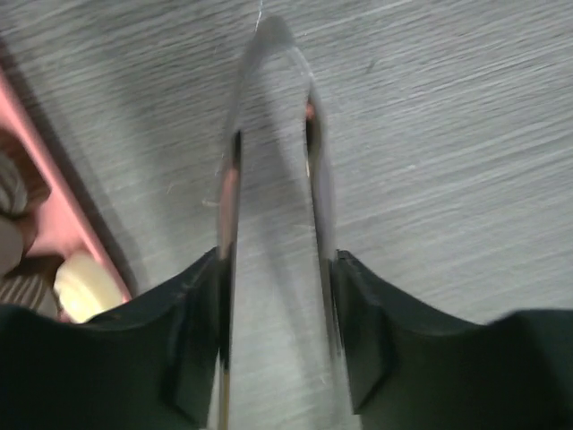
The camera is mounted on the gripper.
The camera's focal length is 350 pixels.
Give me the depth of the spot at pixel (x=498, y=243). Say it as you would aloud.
twenty centimetres
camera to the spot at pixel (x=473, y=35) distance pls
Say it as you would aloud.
fifteen centimetres
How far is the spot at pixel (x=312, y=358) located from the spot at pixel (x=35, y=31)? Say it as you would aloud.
twenty-one centimetres
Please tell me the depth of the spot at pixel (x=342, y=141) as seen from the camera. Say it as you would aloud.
sixteen centimetres
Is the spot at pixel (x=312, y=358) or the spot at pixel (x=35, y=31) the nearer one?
the spot at pixel (x=35, y=31)
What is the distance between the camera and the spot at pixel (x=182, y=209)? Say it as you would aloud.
sixteen centimetres
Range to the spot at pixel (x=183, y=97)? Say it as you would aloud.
fourteen centimetres
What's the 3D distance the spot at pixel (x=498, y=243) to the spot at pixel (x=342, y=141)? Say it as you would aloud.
eleven centimetres
